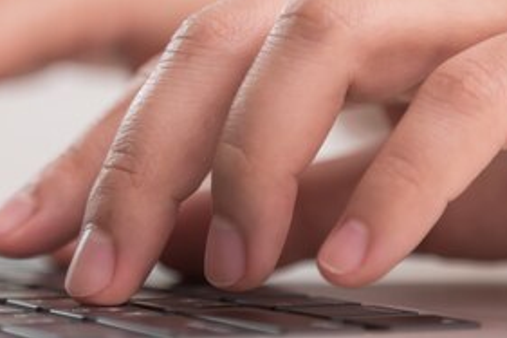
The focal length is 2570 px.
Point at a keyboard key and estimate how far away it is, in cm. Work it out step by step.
Pixel: (269, 320)
Endpoints: (188, 313), (352, 328)
Apparent size = √((352 − 188)² + (328 − 313)²) = 165 px
True size ≈ 3.3 cm
Depth = focal length × true size ÷ apparent size = 2570 × 3.3 ÷ 165 = 51.4 cm
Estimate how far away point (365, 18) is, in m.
0.542
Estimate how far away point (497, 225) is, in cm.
64.9
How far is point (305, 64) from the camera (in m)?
0.534
